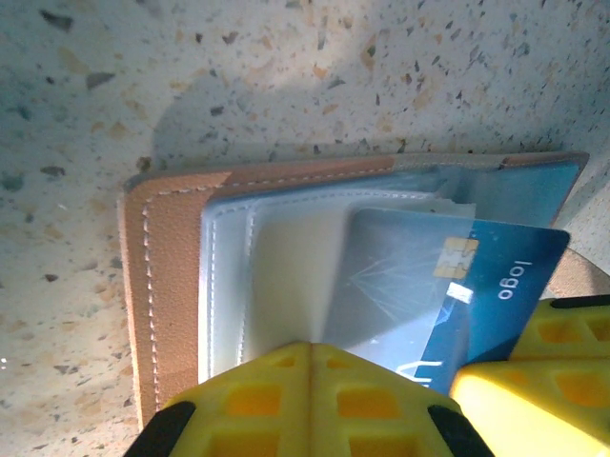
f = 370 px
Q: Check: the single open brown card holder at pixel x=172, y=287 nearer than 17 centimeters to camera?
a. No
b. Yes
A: b
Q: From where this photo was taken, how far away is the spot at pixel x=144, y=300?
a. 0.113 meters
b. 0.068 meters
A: b
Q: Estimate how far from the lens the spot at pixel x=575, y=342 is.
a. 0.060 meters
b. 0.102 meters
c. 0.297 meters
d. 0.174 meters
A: b
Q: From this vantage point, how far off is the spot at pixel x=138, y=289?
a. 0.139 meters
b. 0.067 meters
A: b
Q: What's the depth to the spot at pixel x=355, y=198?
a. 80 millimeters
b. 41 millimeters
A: a
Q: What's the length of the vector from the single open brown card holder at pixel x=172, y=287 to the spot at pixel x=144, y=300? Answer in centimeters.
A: 0.5 centimeters
